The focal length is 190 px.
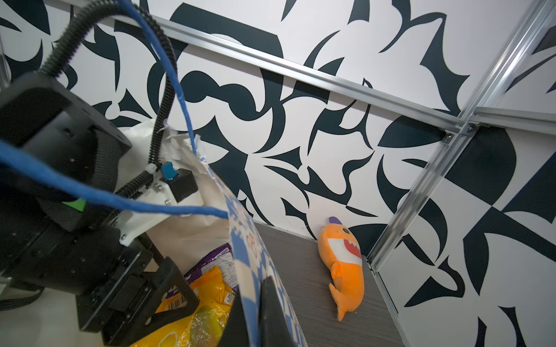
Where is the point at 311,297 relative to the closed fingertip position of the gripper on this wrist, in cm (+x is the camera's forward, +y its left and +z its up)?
(33.8, -9.8, -20.4)

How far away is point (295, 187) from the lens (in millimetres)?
592

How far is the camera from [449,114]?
0.484 meters

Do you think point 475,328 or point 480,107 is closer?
point 475,328

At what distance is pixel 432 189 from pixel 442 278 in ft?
0.681

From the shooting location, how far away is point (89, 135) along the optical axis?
135mm

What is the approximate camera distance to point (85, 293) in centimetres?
16.8

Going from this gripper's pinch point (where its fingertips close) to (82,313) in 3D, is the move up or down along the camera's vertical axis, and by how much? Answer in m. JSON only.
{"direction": "down", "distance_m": 0.054}

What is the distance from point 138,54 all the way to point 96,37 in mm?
104

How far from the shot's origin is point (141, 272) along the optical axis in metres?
0.179

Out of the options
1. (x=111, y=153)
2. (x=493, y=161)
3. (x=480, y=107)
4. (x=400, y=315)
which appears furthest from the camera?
(x=400, y=315)

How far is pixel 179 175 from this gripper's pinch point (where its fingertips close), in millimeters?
163

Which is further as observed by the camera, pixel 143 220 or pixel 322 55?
pixel 322 55

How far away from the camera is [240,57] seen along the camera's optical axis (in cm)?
45.0

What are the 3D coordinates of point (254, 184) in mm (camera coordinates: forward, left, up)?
(600, 40, -26)

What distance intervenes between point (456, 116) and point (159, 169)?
66.3cm

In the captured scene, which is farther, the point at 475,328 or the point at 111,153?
the point at 475,328

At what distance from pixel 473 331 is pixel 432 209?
0.806 feet

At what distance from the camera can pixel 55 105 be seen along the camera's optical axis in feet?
0.404

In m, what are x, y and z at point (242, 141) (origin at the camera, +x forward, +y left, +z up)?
(0.556, 0.072, 0.091)

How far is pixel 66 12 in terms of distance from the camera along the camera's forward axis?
18.45 inches

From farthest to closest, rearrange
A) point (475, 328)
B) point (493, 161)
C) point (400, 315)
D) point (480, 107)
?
point (400, 315) > point (480, 107) > point (493, 161) > point (475, 328)

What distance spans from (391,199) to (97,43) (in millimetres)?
882

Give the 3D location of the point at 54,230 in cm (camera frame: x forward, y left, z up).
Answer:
(14.8, 16.2, -3.9)

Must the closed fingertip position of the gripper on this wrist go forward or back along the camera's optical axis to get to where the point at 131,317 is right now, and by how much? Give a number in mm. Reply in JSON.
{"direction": "forward", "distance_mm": 68}

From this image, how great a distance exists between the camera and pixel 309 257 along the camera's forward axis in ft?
1.774

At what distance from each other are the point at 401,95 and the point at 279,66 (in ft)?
1.005
